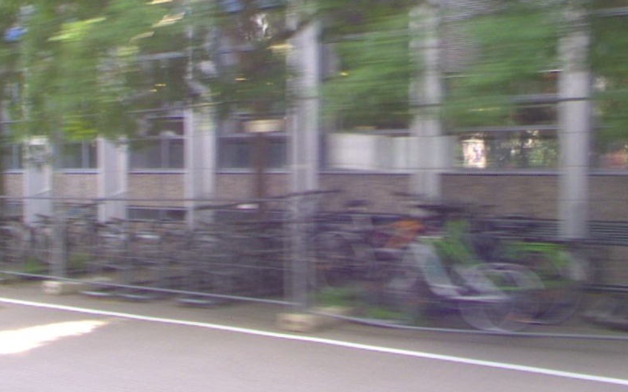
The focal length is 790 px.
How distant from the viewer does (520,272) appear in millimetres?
6967

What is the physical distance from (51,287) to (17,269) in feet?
7.03

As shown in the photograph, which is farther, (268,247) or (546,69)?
(268,247)

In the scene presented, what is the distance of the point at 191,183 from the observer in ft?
56.8

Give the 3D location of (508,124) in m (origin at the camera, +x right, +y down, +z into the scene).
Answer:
(1.13, -0.40, 4.58)

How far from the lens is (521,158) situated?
14256 millimetres

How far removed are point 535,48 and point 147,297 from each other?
5321 mm

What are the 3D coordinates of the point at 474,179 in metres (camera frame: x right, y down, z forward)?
(2.98, -0.30, 14.63)

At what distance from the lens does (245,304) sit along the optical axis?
8.32 metres

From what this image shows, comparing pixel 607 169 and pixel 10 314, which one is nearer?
pixel 10 314

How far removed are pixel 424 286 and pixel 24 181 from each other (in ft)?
53.7

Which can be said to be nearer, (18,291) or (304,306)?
(304,306)

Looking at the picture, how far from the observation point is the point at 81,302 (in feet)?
27.7

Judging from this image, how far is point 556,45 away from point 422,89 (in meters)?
1.08

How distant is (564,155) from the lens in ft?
45.1

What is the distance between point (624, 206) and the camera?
43.6ft

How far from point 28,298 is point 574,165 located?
8.98 m

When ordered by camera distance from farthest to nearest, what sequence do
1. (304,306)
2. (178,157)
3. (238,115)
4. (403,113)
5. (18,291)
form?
(178,157)
(18,291)
(304,306)
(238,115)
(403,113)

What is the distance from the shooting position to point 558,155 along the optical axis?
548 inches

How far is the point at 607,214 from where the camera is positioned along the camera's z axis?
1343cm

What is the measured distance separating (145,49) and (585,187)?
9602 millimetres

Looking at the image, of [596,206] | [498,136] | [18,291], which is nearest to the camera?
[498,136]

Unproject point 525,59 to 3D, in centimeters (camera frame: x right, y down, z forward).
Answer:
(125, -78, 467)
